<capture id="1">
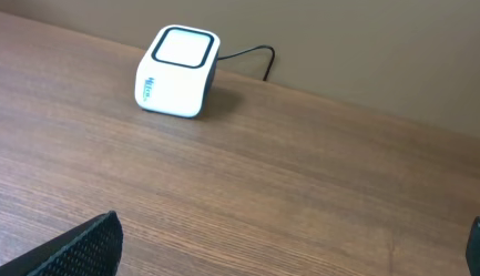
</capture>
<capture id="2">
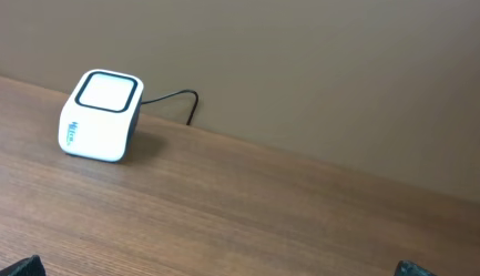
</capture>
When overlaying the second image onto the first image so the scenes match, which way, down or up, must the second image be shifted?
Up

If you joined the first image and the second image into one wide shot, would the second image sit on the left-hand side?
No

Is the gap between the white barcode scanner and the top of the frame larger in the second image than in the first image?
Yes

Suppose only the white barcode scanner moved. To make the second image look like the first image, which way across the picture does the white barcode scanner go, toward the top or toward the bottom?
Toward the top

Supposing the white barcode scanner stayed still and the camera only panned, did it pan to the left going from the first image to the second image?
No

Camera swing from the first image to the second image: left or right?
Right

